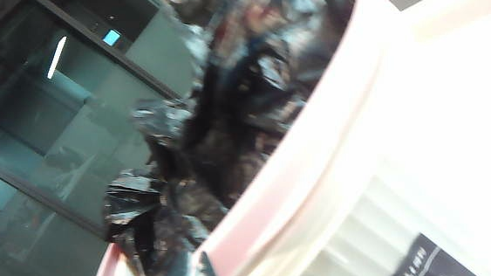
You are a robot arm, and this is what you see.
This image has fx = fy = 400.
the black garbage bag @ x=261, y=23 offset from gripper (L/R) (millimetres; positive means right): +22
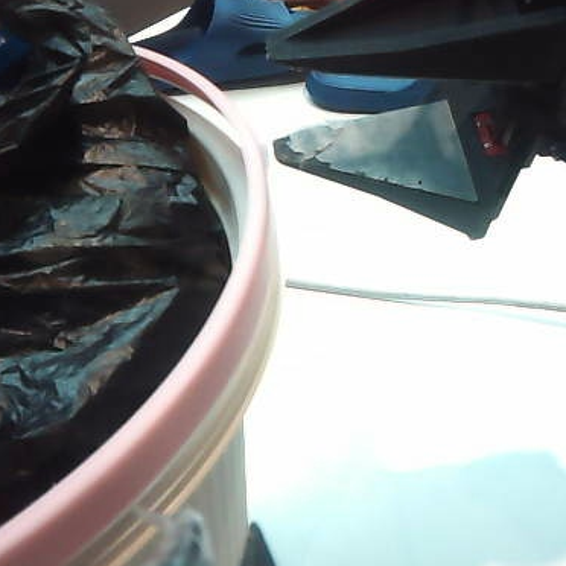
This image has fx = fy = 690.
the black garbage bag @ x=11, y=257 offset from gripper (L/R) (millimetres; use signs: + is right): -65
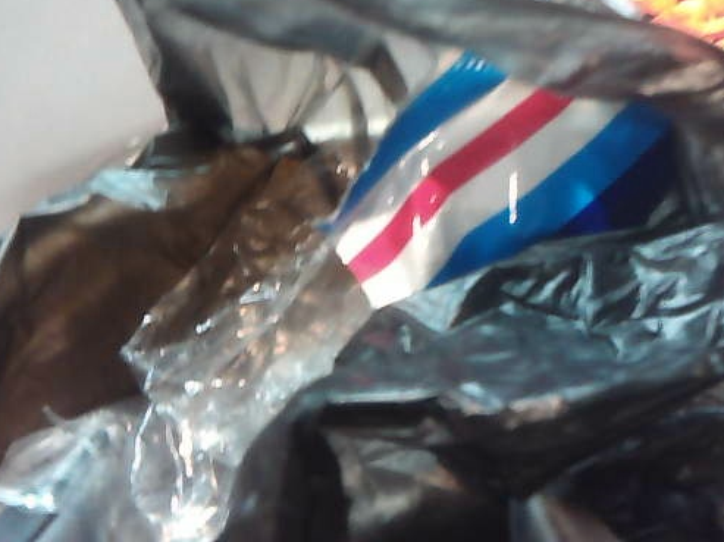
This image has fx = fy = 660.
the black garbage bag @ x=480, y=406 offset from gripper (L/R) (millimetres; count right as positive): +23
